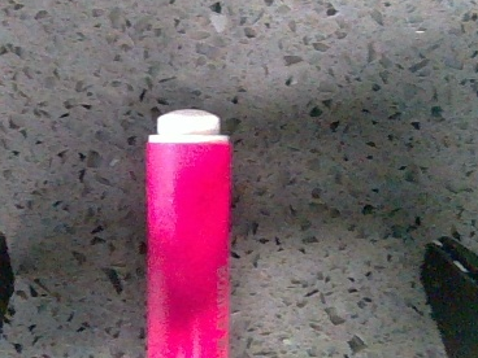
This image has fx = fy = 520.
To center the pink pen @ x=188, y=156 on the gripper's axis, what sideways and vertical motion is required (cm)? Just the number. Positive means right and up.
[-0.4, +2.2]

